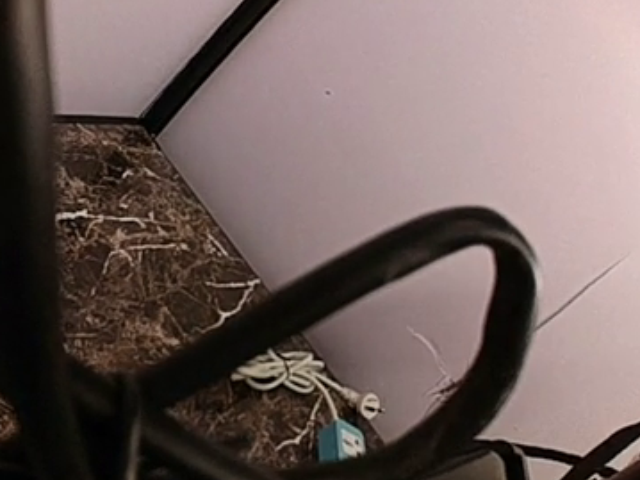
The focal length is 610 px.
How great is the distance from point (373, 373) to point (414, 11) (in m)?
0.516

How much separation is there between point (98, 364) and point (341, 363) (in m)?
0.441

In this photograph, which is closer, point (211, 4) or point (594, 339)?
point (594, 339)

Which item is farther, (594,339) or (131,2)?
(594,339)

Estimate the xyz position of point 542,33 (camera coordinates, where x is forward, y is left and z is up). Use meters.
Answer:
(0.740, -0.294, 0.272)

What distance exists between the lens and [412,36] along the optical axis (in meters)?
0.808

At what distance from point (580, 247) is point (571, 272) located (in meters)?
0.035

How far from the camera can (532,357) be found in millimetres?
793

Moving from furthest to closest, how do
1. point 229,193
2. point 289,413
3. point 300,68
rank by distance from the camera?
point 229,193 → point 300,68 → point 289,413

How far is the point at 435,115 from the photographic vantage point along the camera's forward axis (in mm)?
810

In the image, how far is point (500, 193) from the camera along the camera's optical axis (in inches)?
31.07

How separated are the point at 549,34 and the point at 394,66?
21.8 cm

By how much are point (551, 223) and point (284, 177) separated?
0.388 m

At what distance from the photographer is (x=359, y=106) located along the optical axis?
84.9cm

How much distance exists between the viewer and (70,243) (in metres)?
0.597

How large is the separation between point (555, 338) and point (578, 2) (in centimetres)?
44.4

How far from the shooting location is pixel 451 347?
831mm

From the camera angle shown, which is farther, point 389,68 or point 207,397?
point 389,68

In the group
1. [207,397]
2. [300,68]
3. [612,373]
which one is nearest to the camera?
[207,397]

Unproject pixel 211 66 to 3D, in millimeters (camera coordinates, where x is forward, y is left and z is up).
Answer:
(914, 165, 269)

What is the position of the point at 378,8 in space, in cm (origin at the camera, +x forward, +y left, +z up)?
(82.2, -8.6, 32.6)

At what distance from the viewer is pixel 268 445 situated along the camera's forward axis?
621 mm

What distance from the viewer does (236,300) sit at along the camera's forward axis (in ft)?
2.504
